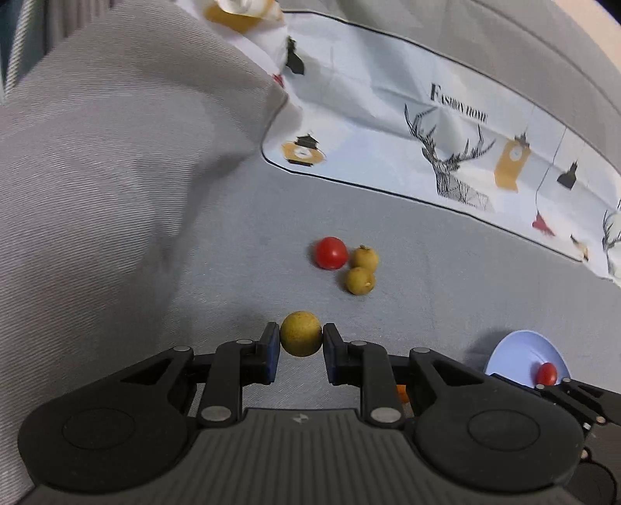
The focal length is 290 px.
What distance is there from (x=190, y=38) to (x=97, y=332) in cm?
18.0

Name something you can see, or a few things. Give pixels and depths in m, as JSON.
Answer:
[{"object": "yellow fruit", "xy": [301, 334], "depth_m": 0.142}]

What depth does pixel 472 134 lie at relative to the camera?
406 millimetres

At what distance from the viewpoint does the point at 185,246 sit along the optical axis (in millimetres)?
224

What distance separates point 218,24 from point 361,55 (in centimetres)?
22.2

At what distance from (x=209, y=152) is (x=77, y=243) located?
0.375 feet

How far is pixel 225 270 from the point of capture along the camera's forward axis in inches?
10.01

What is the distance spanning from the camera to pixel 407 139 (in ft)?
1.416

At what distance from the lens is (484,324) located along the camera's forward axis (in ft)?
0.926

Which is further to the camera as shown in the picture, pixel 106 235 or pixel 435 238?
pixel 435 238

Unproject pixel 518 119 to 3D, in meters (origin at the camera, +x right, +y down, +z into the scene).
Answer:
(0.392, -0.254, 0.366)

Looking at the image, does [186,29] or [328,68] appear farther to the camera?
[328,68]

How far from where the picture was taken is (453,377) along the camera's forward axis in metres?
0.077

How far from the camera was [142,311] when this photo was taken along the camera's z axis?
15.3cm

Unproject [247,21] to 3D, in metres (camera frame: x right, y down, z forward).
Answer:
(-0.060, -0.259, 0.229)

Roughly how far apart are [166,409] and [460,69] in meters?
0.526

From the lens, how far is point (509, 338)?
0.249 m

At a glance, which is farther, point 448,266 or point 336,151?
point 336,151
